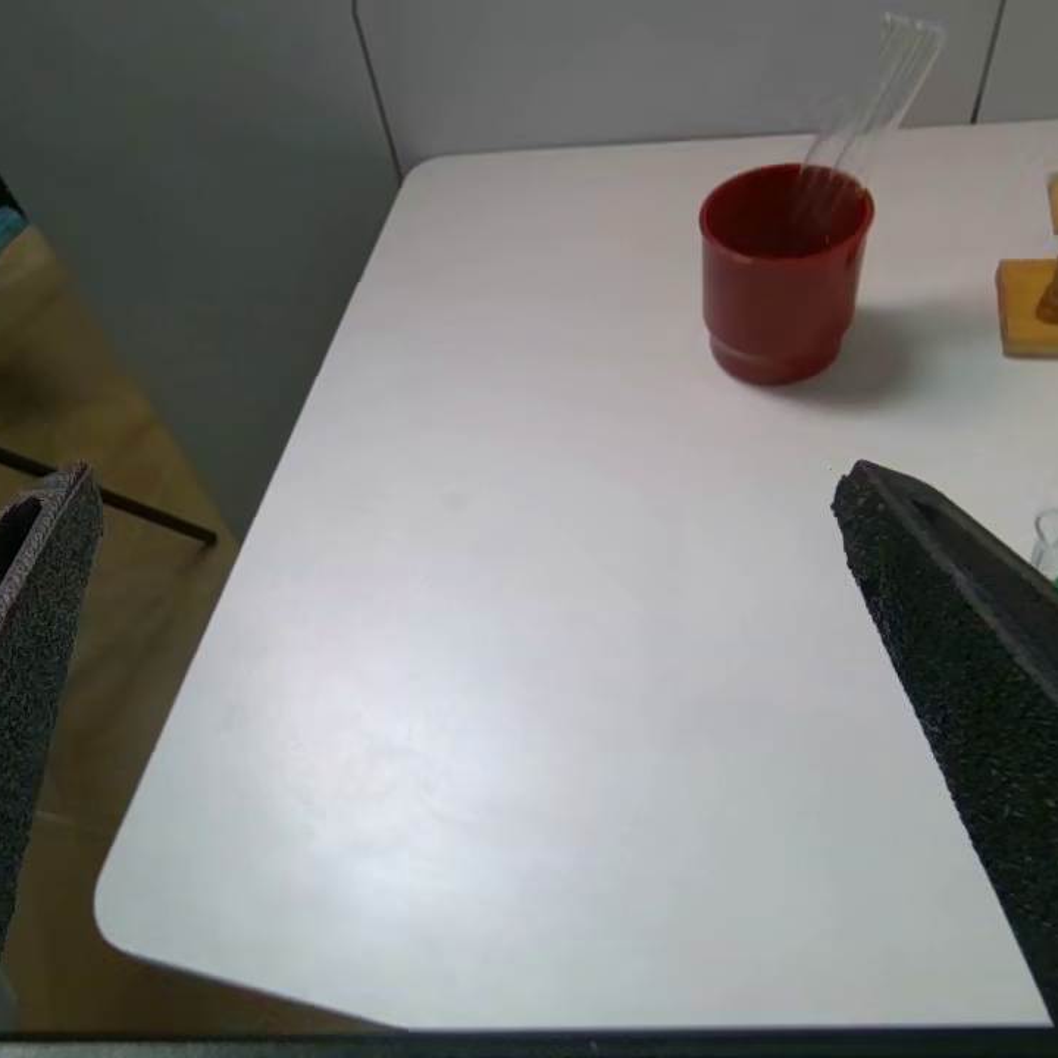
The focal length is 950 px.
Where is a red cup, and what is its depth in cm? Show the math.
Location: (778, 262)
Opposite edges: (751, 382), (797, 164)
Size in the image = sqrt((797 - 751)^2 + (382 - 164)^2) = 223 px
Real size ≈ 11.4 cm
Depth = focal length * real size / size in the image = 950 * 11.4 / 223 = 48.6 cm
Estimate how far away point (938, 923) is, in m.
0.346
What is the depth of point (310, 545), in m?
0.529
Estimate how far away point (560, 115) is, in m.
0.695
